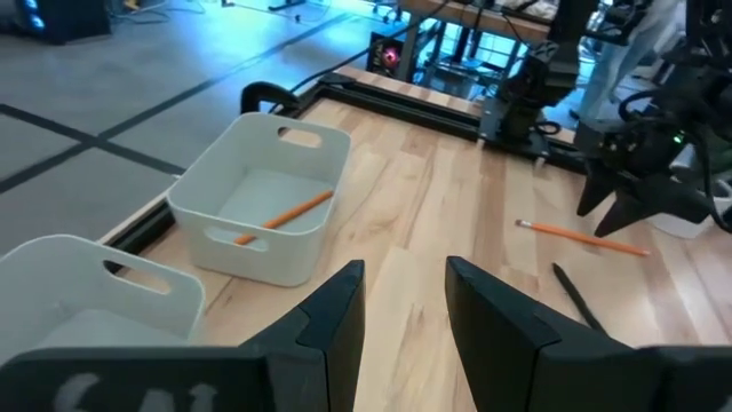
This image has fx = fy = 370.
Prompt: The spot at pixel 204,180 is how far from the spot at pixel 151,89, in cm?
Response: 238.6 cm.

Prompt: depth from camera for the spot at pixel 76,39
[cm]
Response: 263.3 cm.

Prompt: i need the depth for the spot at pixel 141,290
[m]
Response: 0.283 m.

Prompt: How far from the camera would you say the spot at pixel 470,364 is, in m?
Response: 0.087 m.

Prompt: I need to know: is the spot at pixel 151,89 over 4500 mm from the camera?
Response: No.

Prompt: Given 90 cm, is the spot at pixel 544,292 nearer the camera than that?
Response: Yes.

